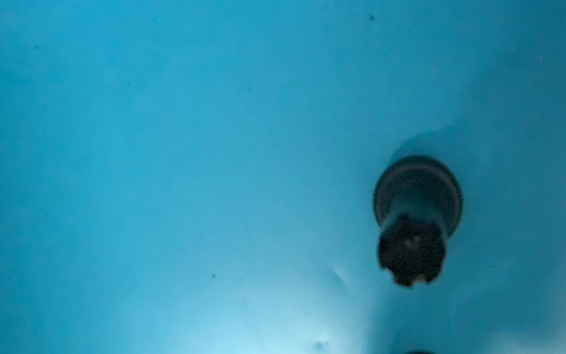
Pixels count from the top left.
1. Give an estimate of the distance between pixel (407, 225) and pixel (93, 183).
1: 358 mm 2: 163 mm 3: 34 mm 4: 75 mm
4
2. Would you say pixel (407, 225) is behind pixel (37, 172), depth-wise, from the camera's view?
1: No 2: Yes
1
3. Is pixel (67, 224) more in the foreground than pixel (429, 304)?
1: No 2: Yes
1
4. How long would a straight line from pixel (44, 246) to pixel (102, 336) be?
1: 7 mm 2: 12 mm 3: 23 mm
3
5. what depth is pixel (44, 246) at
1: 41 mm 2: 212 mm 3: 71 mm 4: 123 mm
4
